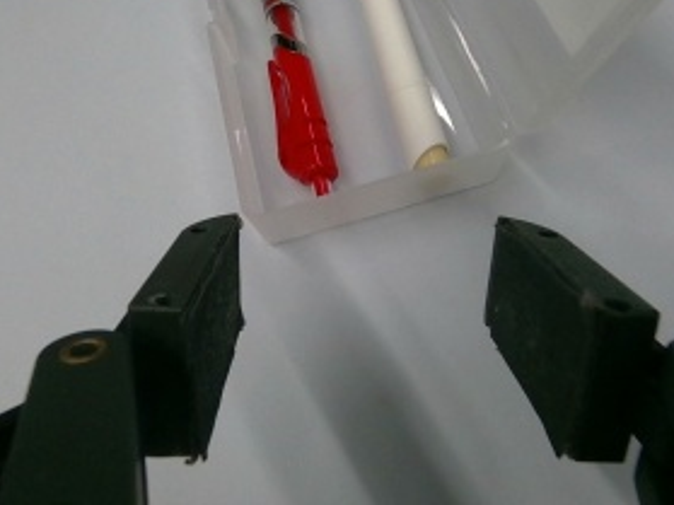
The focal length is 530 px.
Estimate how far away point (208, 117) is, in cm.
17.6
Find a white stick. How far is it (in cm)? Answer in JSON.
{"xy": [426, 148], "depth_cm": 14.4}
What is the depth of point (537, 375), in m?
0.08
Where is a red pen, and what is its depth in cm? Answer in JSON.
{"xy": [305, 153], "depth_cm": 15.3}
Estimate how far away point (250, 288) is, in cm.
14.7
